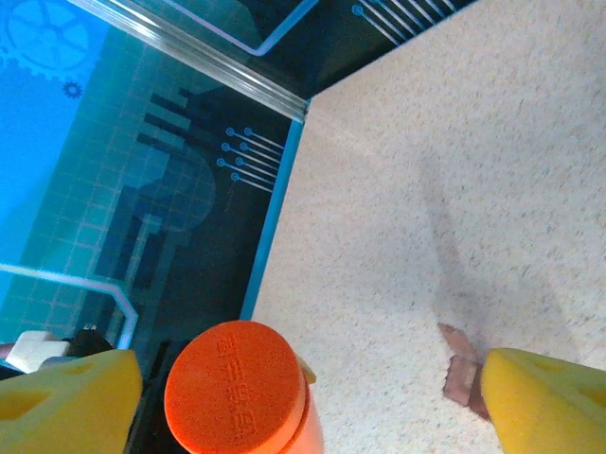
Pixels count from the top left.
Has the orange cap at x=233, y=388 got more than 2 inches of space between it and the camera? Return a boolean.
true
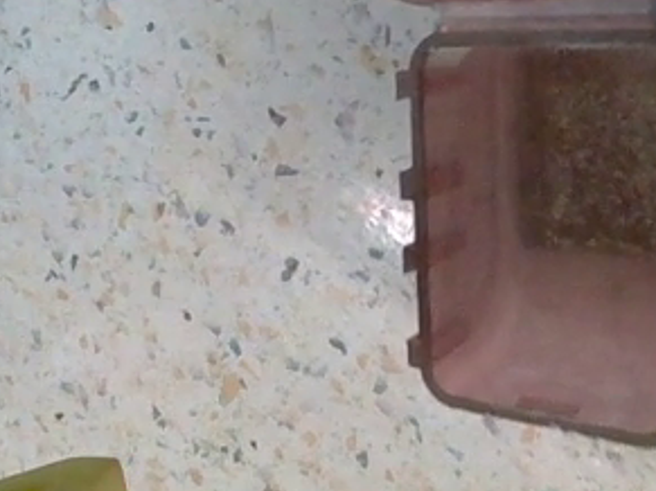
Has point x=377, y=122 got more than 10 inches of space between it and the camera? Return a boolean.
false
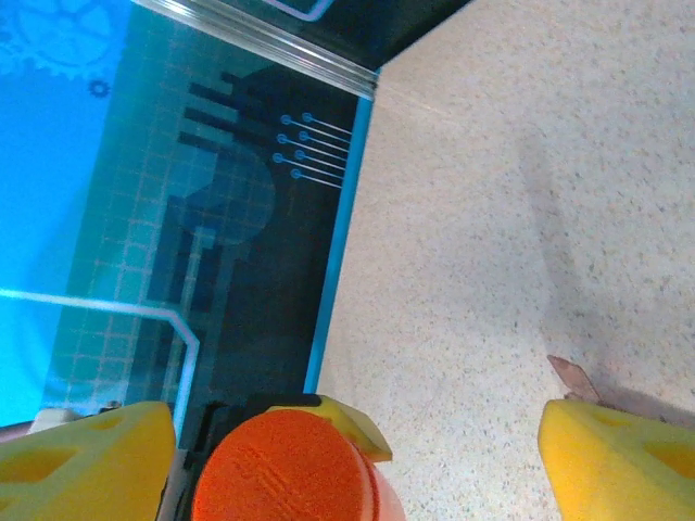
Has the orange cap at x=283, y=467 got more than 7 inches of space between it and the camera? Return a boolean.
false
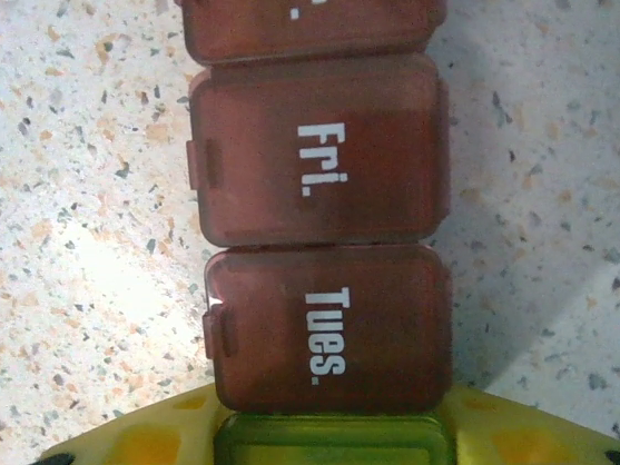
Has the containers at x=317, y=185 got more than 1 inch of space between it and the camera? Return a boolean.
true
